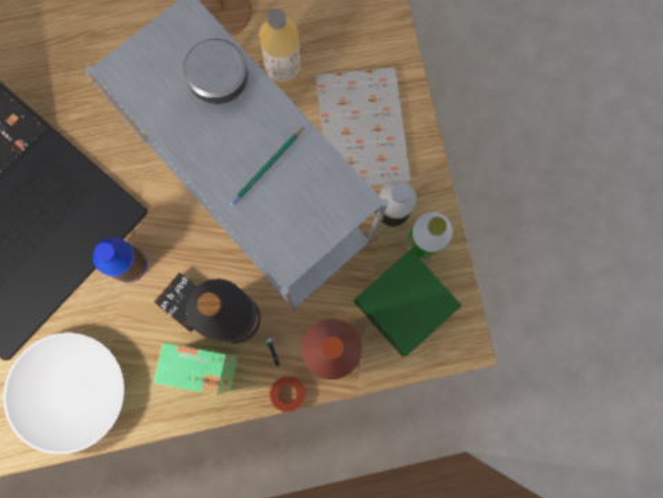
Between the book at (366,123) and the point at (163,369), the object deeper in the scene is the book at (366,123).
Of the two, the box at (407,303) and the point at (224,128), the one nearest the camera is the point at (224,128).
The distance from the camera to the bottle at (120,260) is 3.9 feet.
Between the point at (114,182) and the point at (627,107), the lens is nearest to the point at (114,182).
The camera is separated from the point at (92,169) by 4.3 feet.
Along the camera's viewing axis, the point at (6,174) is 4.3 feet out.
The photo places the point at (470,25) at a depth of 6.7 feet.
